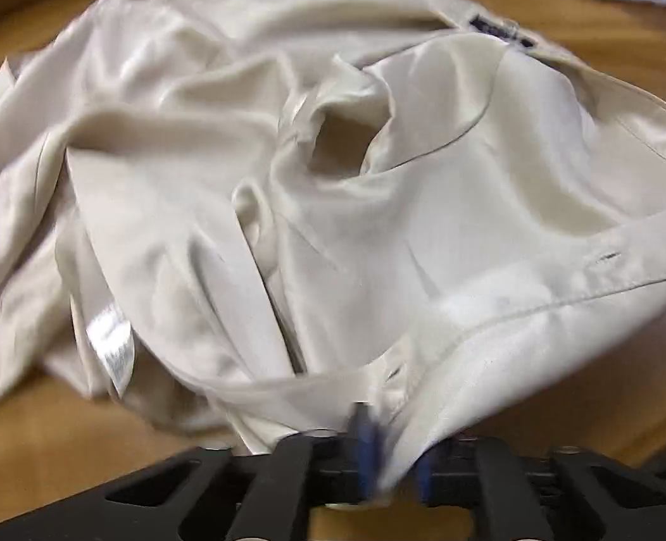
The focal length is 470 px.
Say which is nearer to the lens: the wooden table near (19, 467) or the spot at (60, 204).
wooden table near (19, 467)
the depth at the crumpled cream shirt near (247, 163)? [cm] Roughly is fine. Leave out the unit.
25
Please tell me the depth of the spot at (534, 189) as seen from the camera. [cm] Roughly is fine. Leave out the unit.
22
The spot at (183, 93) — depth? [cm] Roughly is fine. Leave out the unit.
26
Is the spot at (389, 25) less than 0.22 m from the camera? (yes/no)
No
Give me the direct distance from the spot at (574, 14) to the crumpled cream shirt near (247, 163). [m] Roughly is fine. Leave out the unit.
0.35
